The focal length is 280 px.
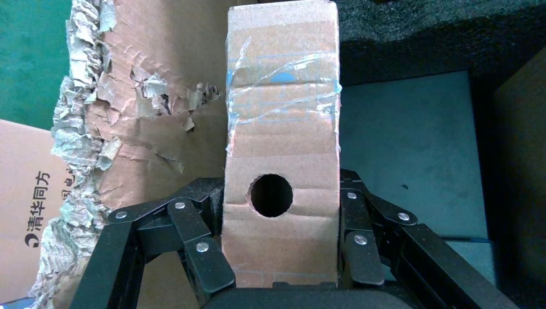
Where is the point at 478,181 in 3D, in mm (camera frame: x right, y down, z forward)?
(212, 25, 288)

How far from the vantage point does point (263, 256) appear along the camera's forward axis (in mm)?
127

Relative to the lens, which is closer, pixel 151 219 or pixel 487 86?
pixel 151 219

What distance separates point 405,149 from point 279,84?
9.31 inches

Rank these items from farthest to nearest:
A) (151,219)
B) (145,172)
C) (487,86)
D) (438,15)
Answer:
(487,86) → (438,15) → (145,172) → (151,219)

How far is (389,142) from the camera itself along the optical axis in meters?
0.323

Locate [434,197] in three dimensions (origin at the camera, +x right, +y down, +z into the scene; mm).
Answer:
(175, 43, 303)

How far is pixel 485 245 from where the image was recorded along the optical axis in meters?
0.280

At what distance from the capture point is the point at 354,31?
0.256 meters

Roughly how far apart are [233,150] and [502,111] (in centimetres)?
33.9

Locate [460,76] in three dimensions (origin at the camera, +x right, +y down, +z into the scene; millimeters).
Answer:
(201, -88, 300)

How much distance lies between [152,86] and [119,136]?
0.039 m

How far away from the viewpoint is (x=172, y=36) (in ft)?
0.597

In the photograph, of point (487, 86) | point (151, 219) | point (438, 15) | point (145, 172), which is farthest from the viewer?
point (487, 86)

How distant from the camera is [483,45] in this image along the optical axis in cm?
25.4

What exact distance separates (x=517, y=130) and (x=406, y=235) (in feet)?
0.936

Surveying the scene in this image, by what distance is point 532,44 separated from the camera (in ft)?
0.822

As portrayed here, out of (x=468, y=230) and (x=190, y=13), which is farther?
(x=468, y=230)

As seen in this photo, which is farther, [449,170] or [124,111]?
[449,170]

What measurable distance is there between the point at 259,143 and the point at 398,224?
6.8cm

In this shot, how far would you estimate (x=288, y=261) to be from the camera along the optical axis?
0.411 ft

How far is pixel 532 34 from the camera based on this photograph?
9.31 inches

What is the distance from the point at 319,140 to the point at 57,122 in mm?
118
